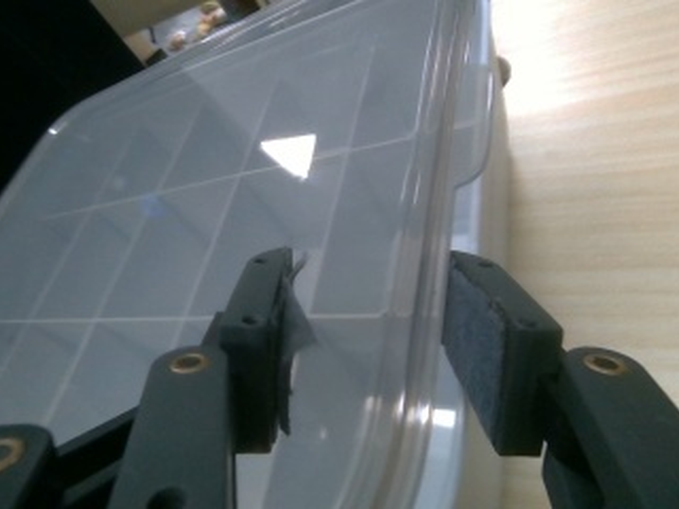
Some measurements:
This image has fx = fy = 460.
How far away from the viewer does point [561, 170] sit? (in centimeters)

22.4 cm.

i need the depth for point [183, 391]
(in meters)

0.065 m.

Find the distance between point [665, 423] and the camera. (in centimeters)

6.1 cm.

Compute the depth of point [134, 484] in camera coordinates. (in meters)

0.050 m.

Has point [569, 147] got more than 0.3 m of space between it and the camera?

No.

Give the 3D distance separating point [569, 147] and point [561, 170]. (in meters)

0.015 m.

